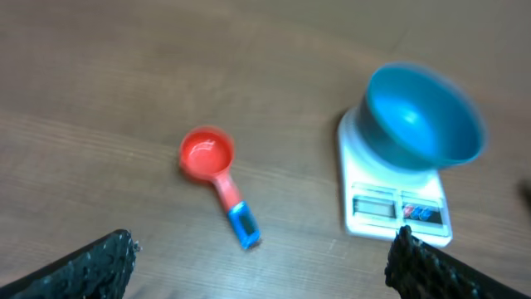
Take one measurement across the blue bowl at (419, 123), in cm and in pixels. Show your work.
Physical size ≈ 16.4 cm
Edges: (365, 97), (482, 147)
Size in the image = sqrt((482 - 365)^2 + (147 - 97)^2) = 127 px
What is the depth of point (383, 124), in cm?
32.3
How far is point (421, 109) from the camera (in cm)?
42.0
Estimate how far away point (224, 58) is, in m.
0.467
